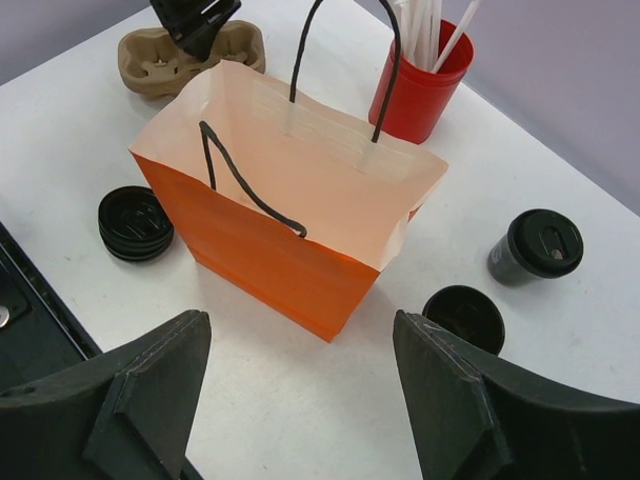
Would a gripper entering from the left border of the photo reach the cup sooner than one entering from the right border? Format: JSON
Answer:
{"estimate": "no"}
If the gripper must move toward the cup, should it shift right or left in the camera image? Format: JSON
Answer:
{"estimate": "right"}
